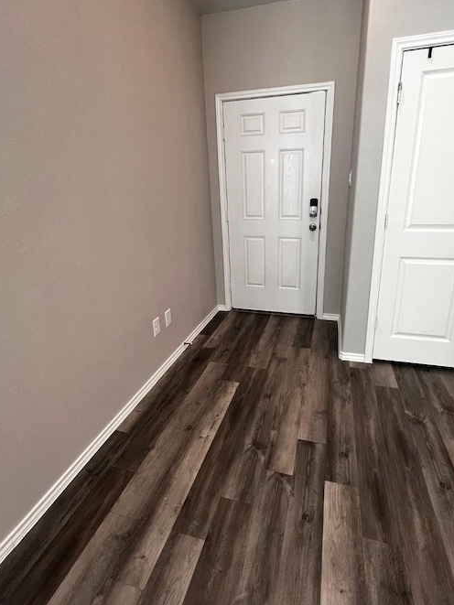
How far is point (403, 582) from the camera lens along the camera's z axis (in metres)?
1.08

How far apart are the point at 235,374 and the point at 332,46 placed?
2626mm

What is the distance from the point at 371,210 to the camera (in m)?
1.88

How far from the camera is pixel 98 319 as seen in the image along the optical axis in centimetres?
163

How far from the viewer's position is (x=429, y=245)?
6.10 feet

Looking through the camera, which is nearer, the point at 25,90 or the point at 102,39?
the point at 25,90

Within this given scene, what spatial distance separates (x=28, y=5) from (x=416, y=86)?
1.91m

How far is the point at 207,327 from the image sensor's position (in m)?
2.94

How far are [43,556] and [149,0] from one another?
2854 millimetres

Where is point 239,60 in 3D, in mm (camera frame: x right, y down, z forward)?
(108, -2068, 2425)

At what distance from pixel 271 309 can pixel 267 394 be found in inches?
50.9

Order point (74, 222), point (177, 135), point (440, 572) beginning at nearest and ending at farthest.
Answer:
1. point (440, 572)
2. point (74, 222)
3. point (177, 135)

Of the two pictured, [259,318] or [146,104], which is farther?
[259,318]

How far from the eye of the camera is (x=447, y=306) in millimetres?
1962

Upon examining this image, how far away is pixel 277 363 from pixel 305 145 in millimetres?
1853

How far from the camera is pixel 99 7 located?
4.60 feet

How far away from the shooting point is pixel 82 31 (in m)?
1.34

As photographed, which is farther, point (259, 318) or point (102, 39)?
point (259, 318)

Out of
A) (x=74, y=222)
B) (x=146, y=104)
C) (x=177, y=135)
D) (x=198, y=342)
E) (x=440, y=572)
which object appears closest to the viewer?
(x=440, y=572)

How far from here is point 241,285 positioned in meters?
3.18

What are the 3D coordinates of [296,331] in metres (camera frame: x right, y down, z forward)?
(0.64, 0.25, 2.76)

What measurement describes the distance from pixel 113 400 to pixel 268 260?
1.85 metres

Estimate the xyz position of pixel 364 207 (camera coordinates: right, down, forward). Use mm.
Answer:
(905, -630, 1895)
